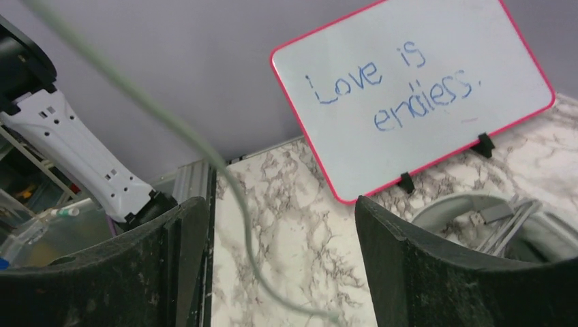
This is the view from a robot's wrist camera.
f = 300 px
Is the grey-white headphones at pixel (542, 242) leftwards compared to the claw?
No.
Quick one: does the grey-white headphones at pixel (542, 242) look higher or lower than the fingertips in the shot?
Lower.
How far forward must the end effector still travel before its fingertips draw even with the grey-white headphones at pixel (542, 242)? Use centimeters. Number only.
4.7
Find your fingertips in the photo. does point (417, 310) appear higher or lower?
Lower.
